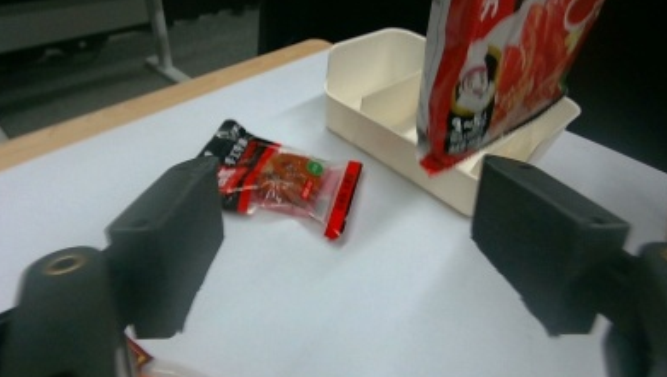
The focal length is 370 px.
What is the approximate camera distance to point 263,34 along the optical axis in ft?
4.985

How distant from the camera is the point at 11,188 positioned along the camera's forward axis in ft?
1.022

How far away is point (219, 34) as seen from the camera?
7.239 feet

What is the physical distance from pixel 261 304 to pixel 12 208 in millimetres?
227

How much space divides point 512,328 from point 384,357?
105 millimetres

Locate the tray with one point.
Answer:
[365,84]

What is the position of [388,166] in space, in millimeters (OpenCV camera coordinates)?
(58, -24, 399)

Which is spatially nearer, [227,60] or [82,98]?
[82,98]

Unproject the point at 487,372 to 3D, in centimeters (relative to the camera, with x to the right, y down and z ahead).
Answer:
(10.4, 12.5, 25.1)

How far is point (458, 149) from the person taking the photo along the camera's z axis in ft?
0.900

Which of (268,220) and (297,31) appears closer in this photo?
(268,220)

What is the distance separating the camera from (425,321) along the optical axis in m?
0.273

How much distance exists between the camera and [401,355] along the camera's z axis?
0.251 m

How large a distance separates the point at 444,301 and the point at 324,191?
0.138m

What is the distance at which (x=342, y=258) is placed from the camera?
306mm

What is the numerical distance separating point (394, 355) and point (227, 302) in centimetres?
12.3

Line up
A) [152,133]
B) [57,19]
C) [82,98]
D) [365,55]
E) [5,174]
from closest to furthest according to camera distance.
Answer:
[5,174] → [152,133] → [365,55] → [57,19] → [82,98]

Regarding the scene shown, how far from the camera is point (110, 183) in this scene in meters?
0.332
